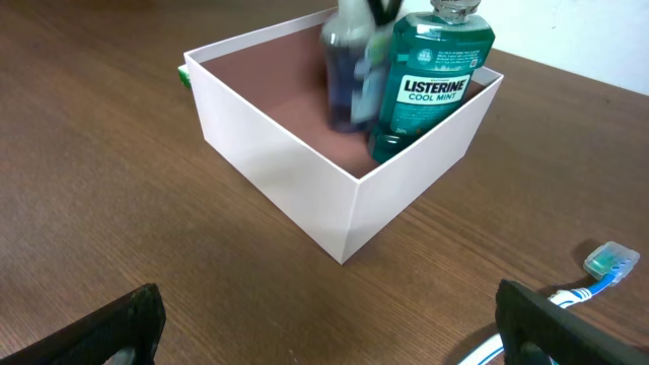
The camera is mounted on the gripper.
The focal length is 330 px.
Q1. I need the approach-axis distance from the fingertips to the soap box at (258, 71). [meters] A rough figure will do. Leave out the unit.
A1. 0.27

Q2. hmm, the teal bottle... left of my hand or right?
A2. right

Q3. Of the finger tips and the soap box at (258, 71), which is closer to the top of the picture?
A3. the soap box at (258, 71)

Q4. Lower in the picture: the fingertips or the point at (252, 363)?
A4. the point at (252, 363)

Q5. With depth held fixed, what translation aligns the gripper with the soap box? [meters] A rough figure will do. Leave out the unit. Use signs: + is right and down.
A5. -0.07, -0.03

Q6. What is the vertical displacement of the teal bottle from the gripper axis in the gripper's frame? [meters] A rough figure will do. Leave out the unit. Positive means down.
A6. -0.07

